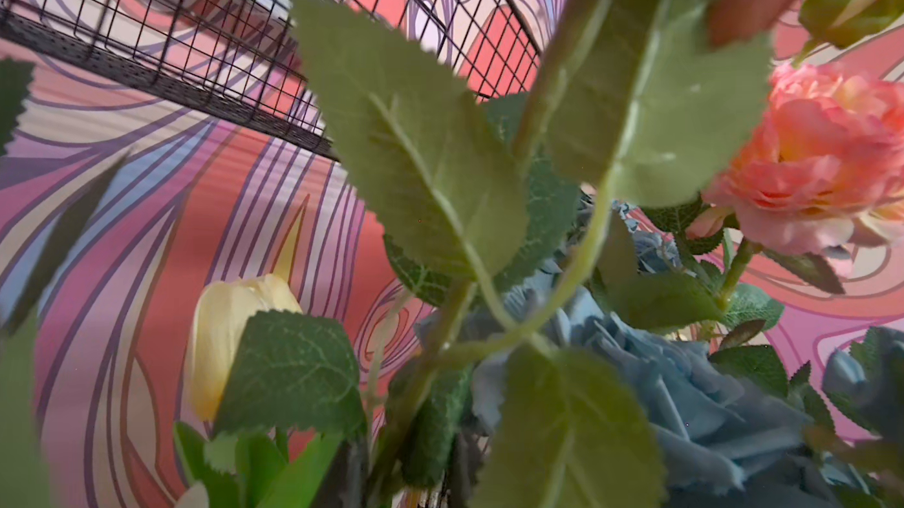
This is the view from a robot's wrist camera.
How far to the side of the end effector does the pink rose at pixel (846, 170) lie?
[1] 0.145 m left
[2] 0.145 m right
[2] 0.145 m right
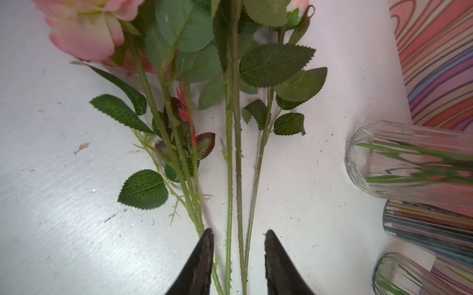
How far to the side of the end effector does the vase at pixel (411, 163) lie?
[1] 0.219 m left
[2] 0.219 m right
[2] 0.219 m right
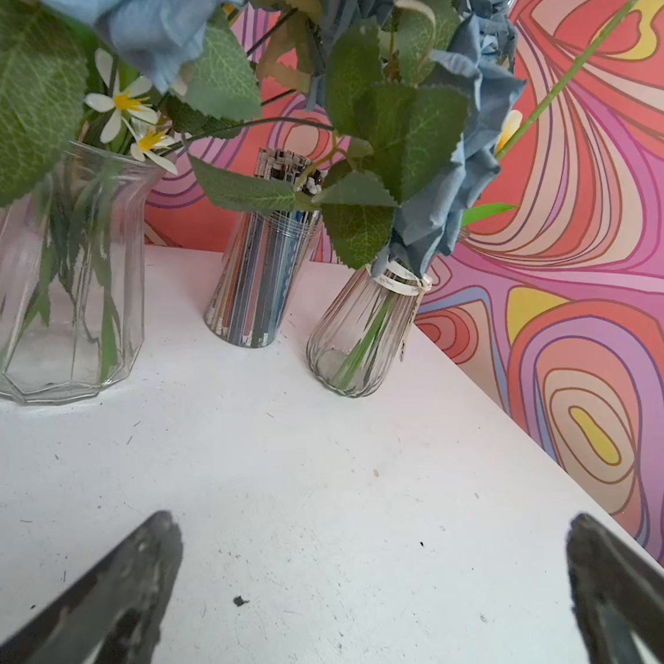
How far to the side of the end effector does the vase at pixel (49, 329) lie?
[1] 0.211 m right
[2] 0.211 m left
[2] 0.211 m left
